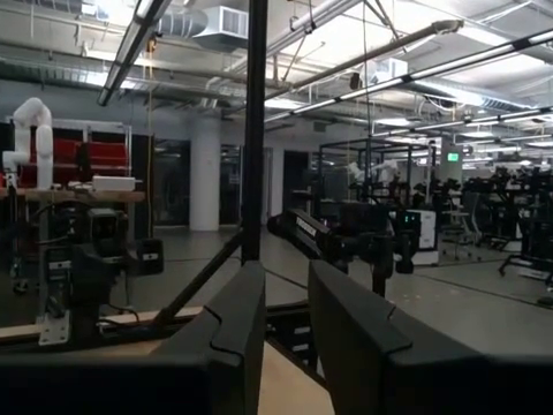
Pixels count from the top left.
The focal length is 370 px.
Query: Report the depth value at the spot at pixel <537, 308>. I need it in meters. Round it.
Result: 3.6 metres
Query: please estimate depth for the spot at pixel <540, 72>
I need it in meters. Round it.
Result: 5.2 metres
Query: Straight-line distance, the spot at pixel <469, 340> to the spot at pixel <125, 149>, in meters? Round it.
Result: 3.4 metres
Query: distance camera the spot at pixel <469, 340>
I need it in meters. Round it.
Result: 2.7 metres
